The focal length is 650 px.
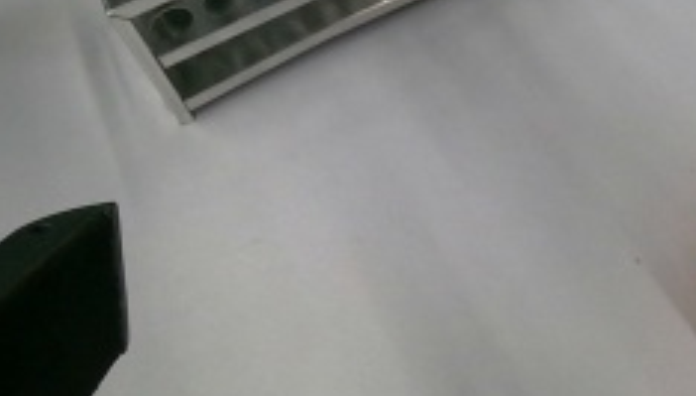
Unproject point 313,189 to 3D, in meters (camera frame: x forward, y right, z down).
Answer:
(0.272, -0.014, -0.004)

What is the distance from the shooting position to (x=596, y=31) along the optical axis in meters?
0.287

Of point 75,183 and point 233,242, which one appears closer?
point 233,242

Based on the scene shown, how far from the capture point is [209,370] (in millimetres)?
242

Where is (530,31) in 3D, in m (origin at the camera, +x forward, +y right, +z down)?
(0.293, 0.085, -0.077)

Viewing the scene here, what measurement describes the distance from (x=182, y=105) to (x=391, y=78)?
0.309 feet

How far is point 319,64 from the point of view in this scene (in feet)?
0.997

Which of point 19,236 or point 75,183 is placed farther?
point 75,183

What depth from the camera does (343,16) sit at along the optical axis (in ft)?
0.961

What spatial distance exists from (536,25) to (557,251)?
0.374 ft

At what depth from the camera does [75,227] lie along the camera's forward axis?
0.085 m

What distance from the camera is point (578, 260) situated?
0.238m

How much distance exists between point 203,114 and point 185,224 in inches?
2.22

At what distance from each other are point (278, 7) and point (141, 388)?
160 mm

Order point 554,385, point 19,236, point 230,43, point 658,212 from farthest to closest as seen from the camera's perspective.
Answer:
point 230,43
point 658,212
point 554,385
point 19,236

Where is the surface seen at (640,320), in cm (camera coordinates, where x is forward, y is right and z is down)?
(22.4, 10.3, 4.3)

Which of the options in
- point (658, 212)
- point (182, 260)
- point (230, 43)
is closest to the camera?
point (658, 212)

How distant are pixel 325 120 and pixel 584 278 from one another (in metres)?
0.127

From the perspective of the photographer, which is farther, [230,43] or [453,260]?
[230,43]

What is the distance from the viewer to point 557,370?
22.1 centimetres

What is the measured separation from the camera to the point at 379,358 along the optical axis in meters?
0.233

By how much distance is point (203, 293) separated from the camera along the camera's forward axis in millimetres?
257
